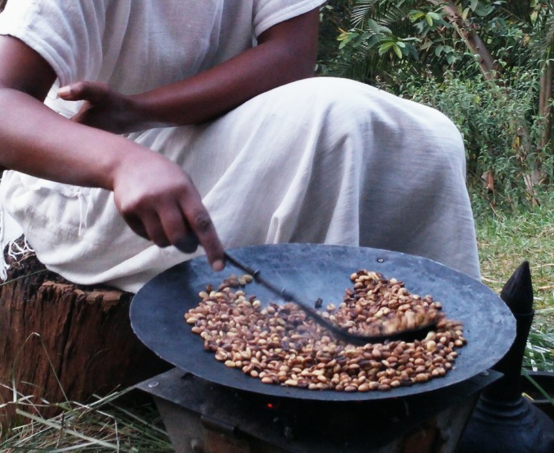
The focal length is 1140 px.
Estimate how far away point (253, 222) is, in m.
1.301
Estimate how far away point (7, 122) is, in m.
1.158
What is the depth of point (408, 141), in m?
1.280
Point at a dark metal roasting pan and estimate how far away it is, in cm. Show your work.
Position in the image: (313, 285)
Edges: (130, 310), (510, 313)
Size in pixels = √((510 − 130)² + (313 − 310)²) = 380 px
Real size ≈ 39.5 cm
Depth = focal length × real size / size in pixels = 1140 × 39.5 / 380 = 118.5 cm
